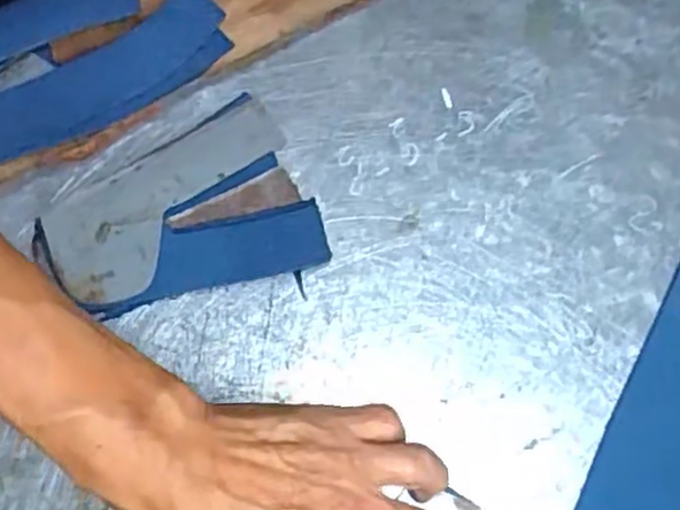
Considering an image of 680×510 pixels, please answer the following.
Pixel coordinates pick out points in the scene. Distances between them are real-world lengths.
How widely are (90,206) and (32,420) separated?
0.15 metres

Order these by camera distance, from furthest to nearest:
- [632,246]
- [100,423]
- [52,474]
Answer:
[632,246] → [52,474] → [100,423]

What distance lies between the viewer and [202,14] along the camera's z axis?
450 mm

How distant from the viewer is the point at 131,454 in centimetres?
29.5

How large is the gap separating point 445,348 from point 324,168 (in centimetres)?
11.9

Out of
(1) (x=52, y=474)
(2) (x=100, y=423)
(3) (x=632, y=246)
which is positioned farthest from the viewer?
(3) (x=632, y=246)

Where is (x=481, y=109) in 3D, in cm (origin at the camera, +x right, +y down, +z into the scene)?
(8.0, -8.3, 44.3)

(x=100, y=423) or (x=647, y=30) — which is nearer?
(x=100, y=423)

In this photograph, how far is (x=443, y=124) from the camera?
44.0 cm

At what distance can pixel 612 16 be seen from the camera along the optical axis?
459 mm

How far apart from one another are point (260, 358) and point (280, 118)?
0.14m

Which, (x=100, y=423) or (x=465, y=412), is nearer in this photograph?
(x=100, y=423)

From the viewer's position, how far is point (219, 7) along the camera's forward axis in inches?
17.80

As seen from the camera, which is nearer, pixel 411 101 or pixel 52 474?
pixel 52 474

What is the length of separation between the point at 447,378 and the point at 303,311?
83 mm

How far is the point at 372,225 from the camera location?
0.43m

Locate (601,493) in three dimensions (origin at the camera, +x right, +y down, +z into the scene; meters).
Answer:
(0.130, 0.118, 0.390)

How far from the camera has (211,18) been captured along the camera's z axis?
1.476 ft

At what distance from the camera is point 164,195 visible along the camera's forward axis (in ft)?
1.33

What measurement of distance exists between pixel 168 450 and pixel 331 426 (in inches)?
2.95

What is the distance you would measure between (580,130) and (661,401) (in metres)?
0.15

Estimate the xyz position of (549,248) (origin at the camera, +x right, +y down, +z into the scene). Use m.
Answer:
(0.113, -0.003, 0.423)

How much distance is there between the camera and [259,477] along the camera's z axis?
31.5cm
